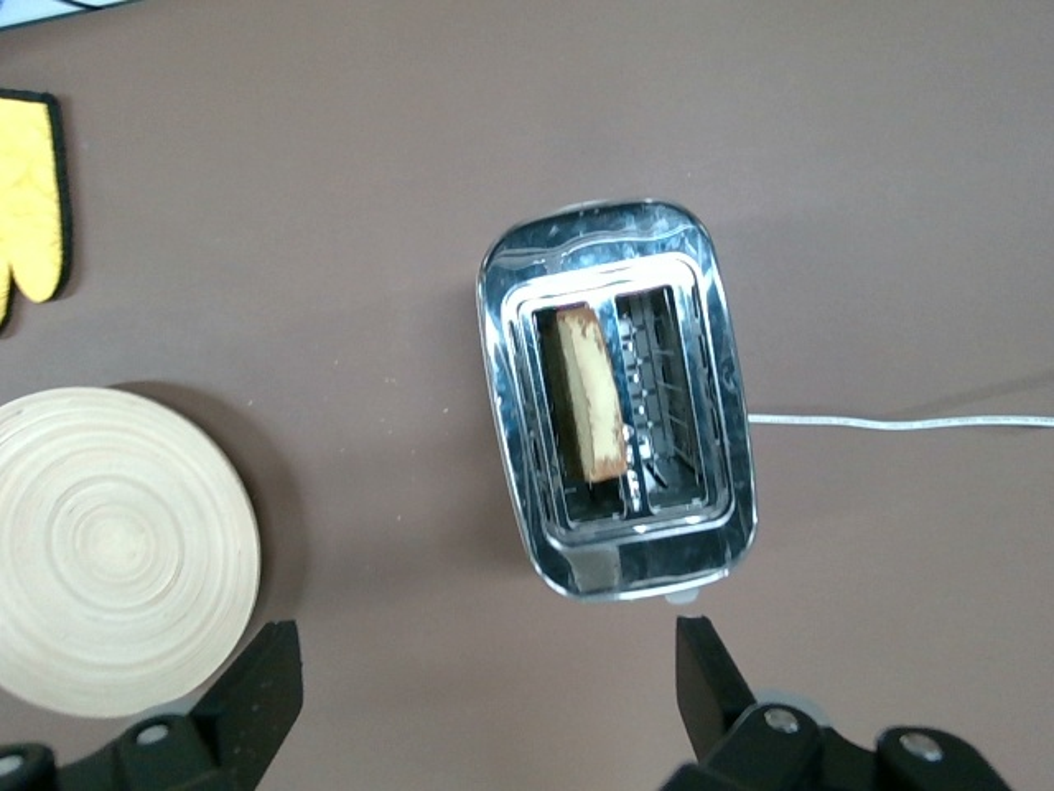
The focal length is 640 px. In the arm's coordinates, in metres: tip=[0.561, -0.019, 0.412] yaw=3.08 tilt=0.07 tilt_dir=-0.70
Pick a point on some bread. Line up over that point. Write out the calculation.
Bread: pixel (590, 393)
Where the gripper would land: (532, 466)
Gap right in the image ≈ 0.035 m
Gap up in the image ≈ 0.047 m
Image right, in the arm's axes = (cos(yaw), sin(yaw)) = (cos(3.08), sin(3.08)) = (-0.998, 0.062)
Image up, in the arm's axes = (-sin(yaw), cos(yaw)) = (-0.062, -0.998)
Move = gap right · image right + gap up · image up = 0.035 · (-0.998, 0.062) + 0.047 · (-0.062, -0.998) = (-0.038, -0.045) m
New position = tip + move = (0.561, -0.019) + (-0.038, -0.045) = (0.523, -0.064) m
Length of the move = √((-0.038)² + (-0.045)²) = 0.059 m
Lined up before moving (within 0.02 m)? 0.059 ≥ 0.02, so no
